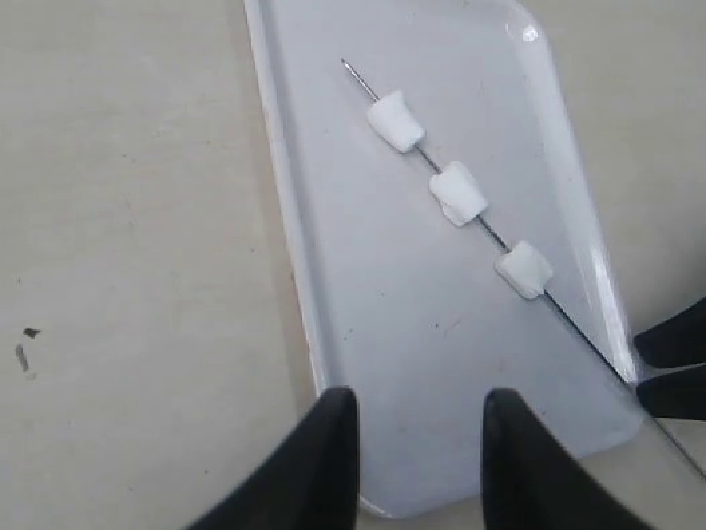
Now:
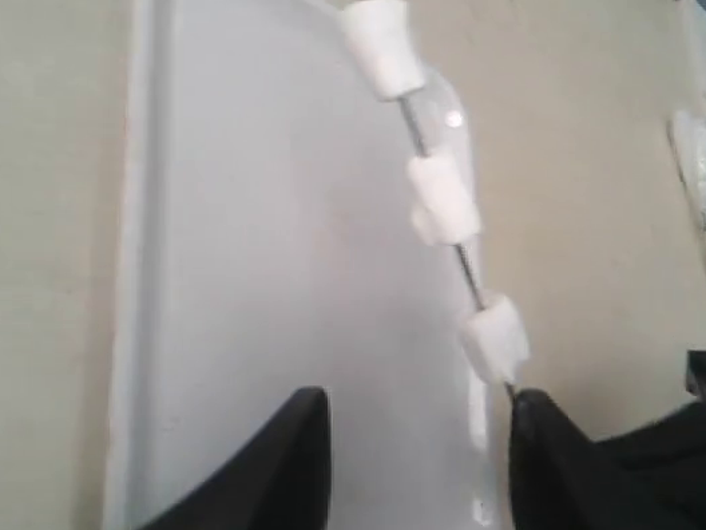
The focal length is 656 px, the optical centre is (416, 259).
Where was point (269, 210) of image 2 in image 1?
[382, 158]
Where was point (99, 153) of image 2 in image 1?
[246, 143]
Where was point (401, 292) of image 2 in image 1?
[510, 202]
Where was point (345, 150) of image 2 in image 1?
[433, 91]
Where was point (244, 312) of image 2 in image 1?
[382, 243]
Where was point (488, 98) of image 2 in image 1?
[557, 5]
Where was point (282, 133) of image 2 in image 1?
[377, 91]
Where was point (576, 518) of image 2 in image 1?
on the gripper
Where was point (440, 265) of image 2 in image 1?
[541, 172]
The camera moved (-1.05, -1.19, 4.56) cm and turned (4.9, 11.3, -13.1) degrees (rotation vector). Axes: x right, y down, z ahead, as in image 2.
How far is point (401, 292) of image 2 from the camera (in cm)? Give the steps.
In image 1: (510, 202)
Lens distortion: small
Corrected for the turn = (510, 202) rotated by (-4.9, -11.3, 13.1) degrees = (385, 266)
Disparity in y = 266 - 292 = -26 px
Pixels from centre = 266 - 259 = 7 px
Depth = (focal length × move down - pixels from centre × move ahead) / disparity = (656 × (-1.19) - 7 × 4.56) / (-26) = (-780.64 - 31.92) / (-26) = -812.56 / (-26) = 31.3 cm
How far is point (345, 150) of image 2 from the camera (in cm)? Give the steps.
In image 1: (433, 91)
Lens distortion: small
Corrected for the turn = (433, 91) rotated by (-4.9, -11.3, 13.1) degrees = (336, 142)
Disparity in x = 336 - 345 = -9 px, too small to triangulate
Depth ≈ 30.7 cm
